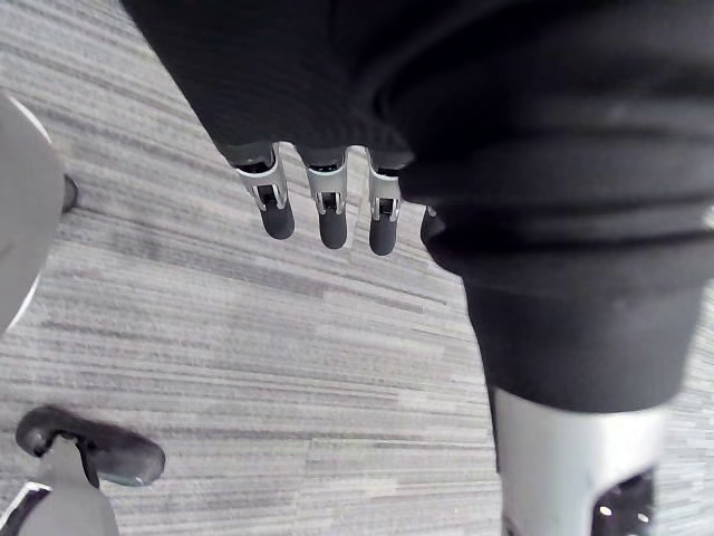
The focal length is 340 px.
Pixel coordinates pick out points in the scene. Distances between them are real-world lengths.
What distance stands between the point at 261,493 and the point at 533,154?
0.68 m

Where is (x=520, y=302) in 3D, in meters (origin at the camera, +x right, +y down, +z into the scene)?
(0.029, 0.004, 0.065)

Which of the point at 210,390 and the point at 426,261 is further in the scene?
the point at 426,261

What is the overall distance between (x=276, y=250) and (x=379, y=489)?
0.52m

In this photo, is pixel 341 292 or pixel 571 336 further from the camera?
pixel 341 292

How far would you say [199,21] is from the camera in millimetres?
61

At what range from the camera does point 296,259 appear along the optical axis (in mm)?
602

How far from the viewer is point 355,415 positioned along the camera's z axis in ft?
2.17

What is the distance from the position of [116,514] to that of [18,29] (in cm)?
67.1

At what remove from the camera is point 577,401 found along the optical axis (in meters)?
0.07

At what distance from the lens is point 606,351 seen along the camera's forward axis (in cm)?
6.0

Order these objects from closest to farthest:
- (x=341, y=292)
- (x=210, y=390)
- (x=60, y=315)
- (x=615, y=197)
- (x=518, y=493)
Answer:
(x=615, y=197), (x=518, y=493), (x=60, y=315), (x=210, y=390), (x=341, y=292)

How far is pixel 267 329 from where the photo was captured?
22.83 inches

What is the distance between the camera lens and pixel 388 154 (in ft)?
0.38

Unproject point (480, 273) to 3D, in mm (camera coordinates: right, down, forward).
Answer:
(22, -1, 65)

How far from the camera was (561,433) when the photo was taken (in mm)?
68

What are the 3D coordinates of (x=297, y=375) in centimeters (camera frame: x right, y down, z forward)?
(-12.4, 17.3, 60.6)

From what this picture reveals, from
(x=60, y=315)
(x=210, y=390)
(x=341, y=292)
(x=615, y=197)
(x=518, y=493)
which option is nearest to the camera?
(x=615, y=197)

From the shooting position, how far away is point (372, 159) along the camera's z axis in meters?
0.13

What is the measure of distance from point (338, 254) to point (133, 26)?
0.45m

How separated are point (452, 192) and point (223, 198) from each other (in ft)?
1.81

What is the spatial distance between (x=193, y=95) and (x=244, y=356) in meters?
0.54
